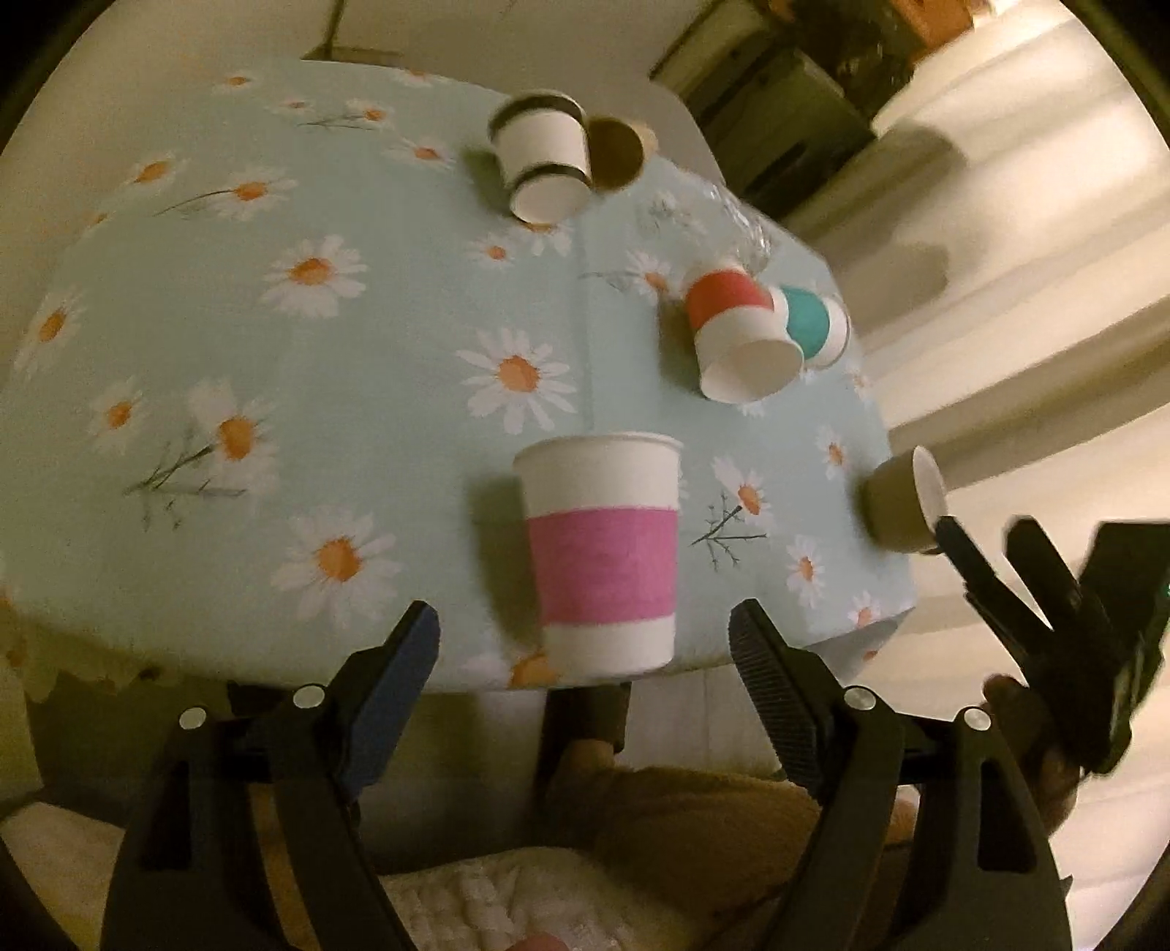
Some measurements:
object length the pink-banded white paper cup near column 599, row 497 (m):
0.091
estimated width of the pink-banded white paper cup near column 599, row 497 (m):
0.058
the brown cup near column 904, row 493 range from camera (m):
0.331
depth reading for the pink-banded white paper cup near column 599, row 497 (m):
0.165
